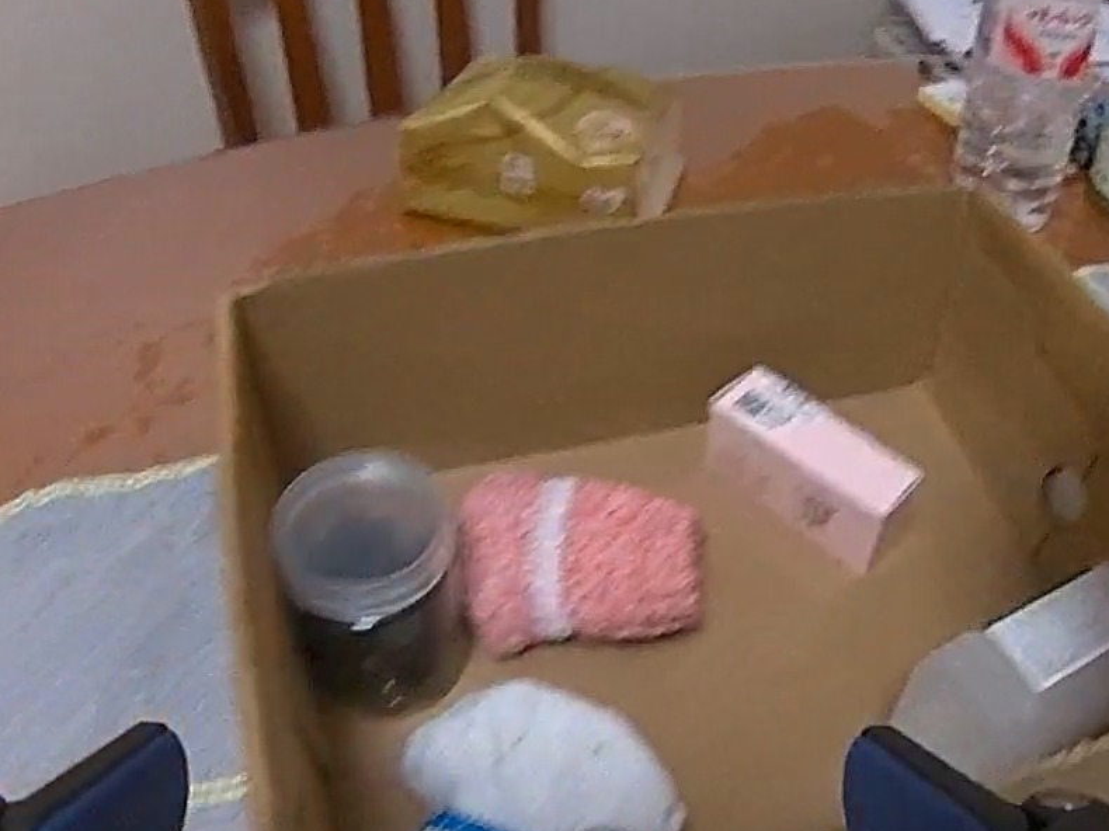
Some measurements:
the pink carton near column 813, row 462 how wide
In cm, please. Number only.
4.2
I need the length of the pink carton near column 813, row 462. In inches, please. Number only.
3.0
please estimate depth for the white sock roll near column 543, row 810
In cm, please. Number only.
27.2
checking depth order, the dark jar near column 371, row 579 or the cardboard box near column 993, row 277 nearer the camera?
dark jar
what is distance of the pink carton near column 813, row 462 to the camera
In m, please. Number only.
0.353
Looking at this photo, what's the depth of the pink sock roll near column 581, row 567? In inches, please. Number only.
12.9
